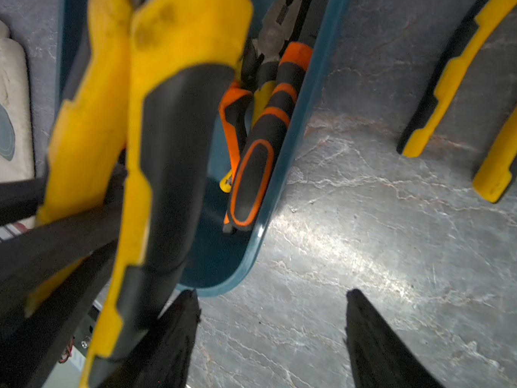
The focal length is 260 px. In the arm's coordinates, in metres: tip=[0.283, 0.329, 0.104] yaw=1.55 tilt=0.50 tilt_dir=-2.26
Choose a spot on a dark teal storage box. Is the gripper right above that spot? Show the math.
Dark teal storage box: pixel (221, 278)
Spot straight below the gripper: (321, 217)
Gap right in the image: about -0.042 m
Gap up in the image: about -0.018 m
Image right, in the arm's axes = (cos(yaw), sin(yaw)) = (cos(1.55), sin(1.55)) = (0.021, 1.000)
Image up, in the arm's axes = (-sin(yaw), cos(yaw)) = (-1.000, 0.021)
Move = gap right * image right + gap up * image up = -0.042 * (0.021, 1.000) + (-0.018) * (-1.000, 0.021) = (0.017, -0.042) m
New position = tip + move = (0.283, 0.329) + (0.017, -0.042) = (0.300, 0.287) m
Distance to move = sqrt(0.017^2 + (-0.042)^2) = 0.045 m
Lined up (within 0.02 m)? 0.045 >= 0.02, so no
